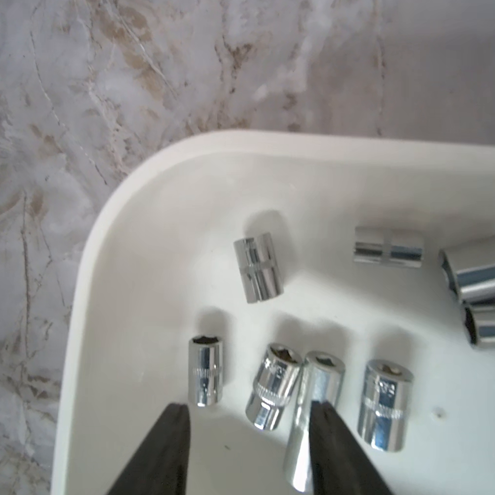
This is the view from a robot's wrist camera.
side offset from the fingertips to the chrome socket at pixel (278, 371): right by 1.1 centimeters
camera-to-chrome socket at pixel (278, 371) distance: 13.9 centimeters
